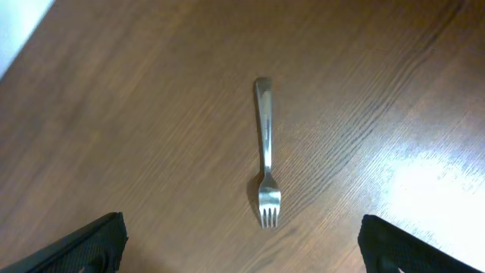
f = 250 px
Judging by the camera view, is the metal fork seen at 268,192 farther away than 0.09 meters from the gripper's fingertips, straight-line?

Yes

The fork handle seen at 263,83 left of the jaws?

No

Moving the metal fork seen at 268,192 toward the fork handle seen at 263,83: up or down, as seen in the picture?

Up

